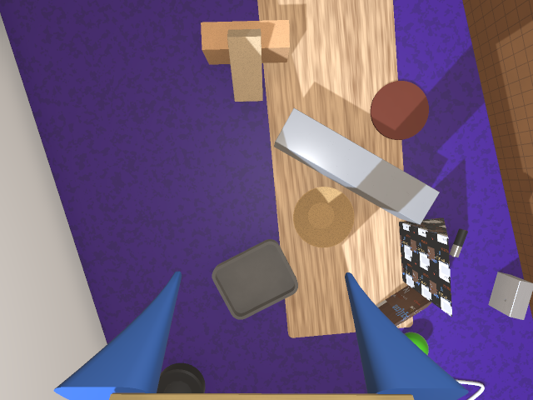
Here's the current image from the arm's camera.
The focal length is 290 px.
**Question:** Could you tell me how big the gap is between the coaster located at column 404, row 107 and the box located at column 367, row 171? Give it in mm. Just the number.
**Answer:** 53

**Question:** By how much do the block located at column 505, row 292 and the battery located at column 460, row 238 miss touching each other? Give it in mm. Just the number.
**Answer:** 84

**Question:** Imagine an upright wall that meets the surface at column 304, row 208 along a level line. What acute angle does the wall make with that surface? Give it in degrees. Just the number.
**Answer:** 51

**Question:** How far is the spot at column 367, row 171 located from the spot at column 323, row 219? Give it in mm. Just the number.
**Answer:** 119

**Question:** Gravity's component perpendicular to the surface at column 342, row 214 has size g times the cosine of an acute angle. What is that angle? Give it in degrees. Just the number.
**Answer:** 39

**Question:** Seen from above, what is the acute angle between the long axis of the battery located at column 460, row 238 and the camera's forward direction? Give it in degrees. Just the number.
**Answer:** 21

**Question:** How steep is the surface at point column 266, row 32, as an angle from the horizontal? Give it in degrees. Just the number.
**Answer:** 0

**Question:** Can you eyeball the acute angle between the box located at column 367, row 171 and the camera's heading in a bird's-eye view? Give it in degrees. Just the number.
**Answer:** 58

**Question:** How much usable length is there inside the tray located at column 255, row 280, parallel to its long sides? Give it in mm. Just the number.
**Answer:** 120

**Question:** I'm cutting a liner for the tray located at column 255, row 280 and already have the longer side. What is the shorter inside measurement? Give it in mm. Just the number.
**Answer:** 94

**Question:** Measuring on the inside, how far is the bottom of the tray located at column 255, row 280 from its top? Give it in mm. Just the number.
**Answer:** 14

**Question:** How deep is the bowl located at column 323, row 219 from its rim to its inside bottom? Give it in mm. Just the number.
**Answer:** 23

